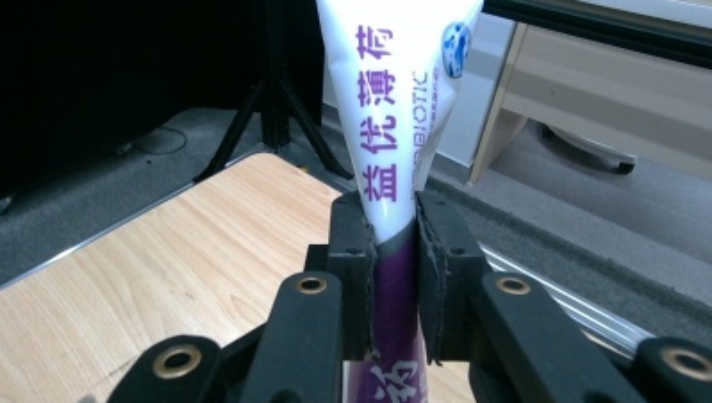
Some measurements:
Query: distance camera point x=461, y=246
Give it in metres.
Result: Approx. 0.079 metres
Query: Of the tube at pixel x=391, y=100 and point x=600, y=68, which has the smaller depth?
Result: The tube at pixel x=391, y=100
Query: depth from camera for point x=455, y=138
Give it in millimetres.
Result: Approx. 1415 millimetres
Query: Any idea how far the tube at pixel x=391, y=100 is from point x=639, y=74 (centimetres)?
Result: Approx. 120.5 centimetres
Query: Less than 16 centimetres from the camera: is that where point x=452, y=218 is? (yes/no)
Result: Yes
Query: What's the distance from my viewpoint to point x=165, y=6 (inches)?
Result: Approx. 53.2 inches
